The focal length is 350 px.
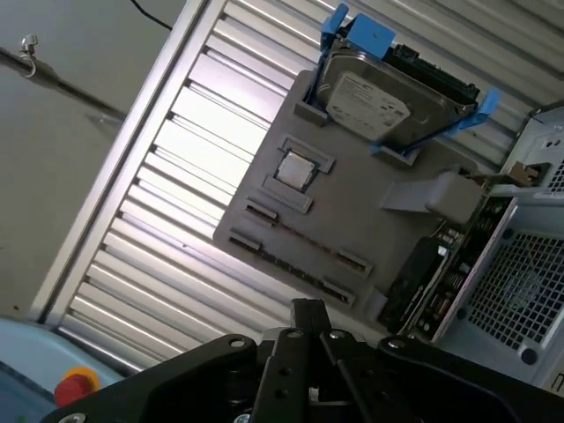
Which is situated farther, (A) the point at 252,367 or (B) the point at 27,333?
(B) the point at 27,333

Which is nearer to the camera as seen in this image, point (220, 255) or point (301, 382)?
point (301, 382)

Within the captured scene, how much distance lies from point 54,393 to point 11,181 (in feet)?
3.432

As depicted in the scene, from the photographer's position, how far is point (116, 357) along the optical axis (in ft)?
1.238

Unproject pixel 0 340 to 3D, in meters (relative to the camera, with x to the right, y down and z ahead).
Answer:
(-0.280, 0.124, 0.342)

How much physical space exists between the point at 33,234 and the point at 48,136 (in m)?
0.320

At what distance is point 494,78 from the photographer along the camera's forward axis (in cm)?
37.0

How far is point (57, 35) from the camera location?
3.468 feet

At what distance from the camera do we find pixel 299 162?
35.4 centimetres

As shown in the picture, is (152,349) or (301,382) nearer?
(301,382)

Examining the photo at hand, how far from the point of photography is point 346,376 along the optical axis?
0.088m

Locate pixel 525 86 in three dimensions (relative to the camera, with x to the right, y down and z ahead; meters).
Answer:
(0.261, -0.139, 0.370)

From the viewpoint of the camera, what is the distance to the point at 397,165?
0.350 m

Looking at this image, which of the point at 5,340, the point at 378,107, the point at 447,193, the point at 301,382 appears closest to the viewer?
the point at 301,382

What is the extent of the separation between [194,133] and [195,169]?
38 millimetres

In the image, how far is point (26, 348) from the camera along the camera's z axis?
1.124ft

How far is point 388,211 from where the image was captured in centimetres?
36.7

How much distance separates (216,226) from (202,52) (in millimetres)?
184

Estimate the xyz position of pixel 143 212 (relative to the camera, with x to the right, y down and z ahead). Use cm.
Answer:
(-15.0, -0.3, 37.3)

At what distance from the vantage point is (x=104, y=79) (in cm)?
106.7

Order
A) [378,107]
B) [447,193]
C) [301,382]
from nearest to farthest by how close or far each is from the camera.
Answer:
[301,382]
[447,193]
[378,107]

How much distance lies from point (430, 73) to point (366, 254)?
20.0 cm

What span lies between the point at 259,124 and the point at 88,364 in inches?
11.81
